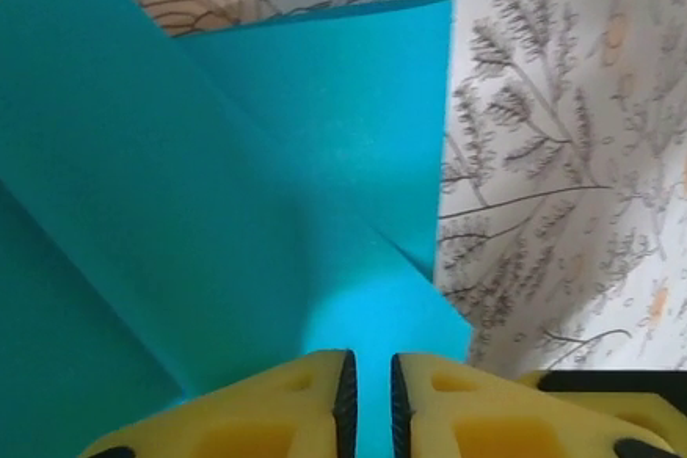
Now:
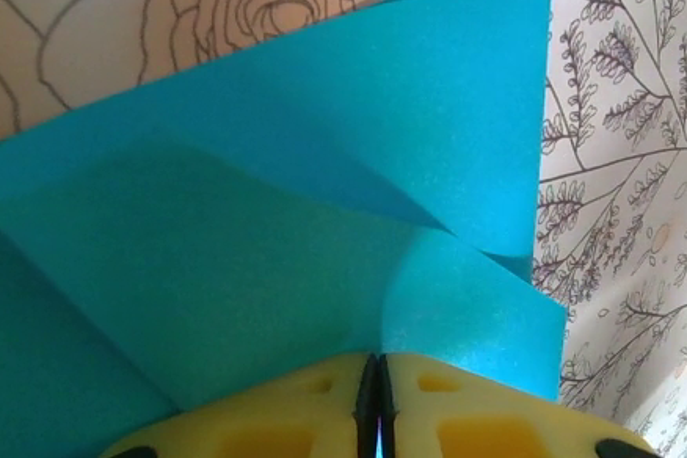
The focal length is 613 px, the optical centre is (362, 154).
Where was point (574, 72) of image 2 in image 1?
[470, 122]
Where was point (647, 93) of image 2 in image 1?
[545, 138]
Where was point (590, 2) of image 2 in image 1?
[480, 63]
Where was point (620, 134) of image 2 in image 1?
[521, 174]
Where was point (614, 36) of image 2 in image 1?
[507, 91]
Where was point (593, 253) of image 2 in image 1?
[503, 281]
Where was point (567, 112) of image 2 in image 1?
[465, 156]
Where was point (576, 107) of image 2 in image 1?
[474, 152]
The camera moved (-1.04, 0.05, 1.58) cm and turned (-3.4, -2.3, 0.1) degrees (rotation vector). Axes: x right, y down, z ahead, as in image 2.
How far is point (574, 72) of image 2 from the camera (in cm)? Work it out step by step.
Match in image 1: (470, 122)
Lens distortion: small
With the camera's turn undone = (470, 122) rotated by (3.4, 2.3, -0.1) degrees = (496, 85)
Parallax in x = 496 - 574 = -78 px
Pixels from centre = 496 - 362 = 134 px
Depth = (focal length * move right - pixels from centre * move ahead) / parallax = (613 * (-1.04) - 134 * 1.58) / (-78) = (-637.52 - 211.72) / (-78) = -849.24 / (-78) = 10.9 cm
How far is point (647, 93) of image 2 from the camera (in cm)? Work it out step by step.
Match in image 1: (545, 138)
Lens distortion: small
With the camera's turn undone = (545, 138) rotated by (3.4, 2.3, -0.1) degrees = (573, 101)
Parallax in x = 573 - 647 = -74 px
Pixels from centre = 573 - 362 = 211 px
Depth = (focal length * move right - pixels from centre * move ahead) / parallax = (613 * (-1.04) - 211 * 1.58) / (-74) = (-637.52 - 333.38) / (-74) = -970.9 / (-74) = 13.1 cm
